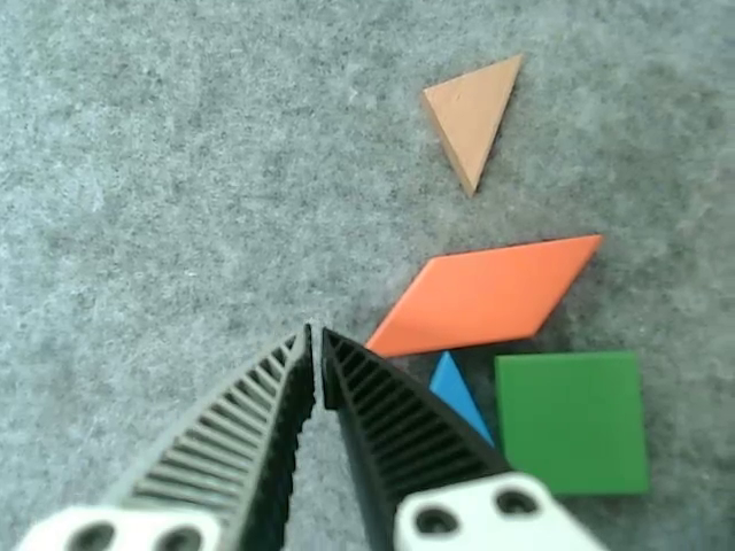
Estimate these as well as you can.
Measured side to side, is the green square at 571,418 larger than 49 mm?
no
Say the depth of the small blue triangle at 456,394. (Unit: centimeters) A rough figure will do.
That's 13 cm.
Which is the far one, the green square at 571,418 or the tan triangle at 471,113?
the tan triangle
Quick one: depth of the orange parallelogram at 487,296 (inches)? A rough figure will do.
Somewhere near 5 in.
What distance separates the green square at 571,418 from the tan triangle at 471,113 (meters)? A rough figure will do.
Approximately 0.09 m.
